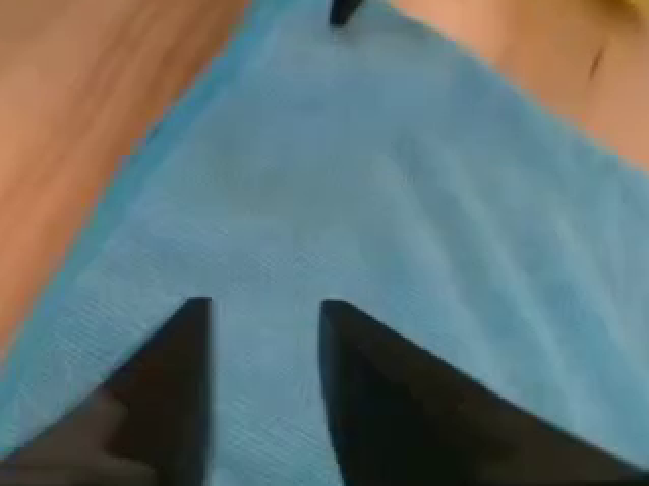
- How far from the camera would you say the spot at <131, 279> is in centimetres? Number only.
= 16.7
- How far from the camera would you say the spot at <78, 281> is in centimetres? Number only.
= 15.9
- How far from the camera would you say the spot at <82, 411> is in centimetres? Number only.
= 6.7
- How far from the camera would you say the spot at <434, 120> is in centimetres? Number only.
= 24.6
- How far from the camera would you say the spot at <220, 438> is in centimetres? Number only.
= 16.2
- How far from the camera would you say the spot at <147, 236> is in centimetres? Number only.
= 17.4
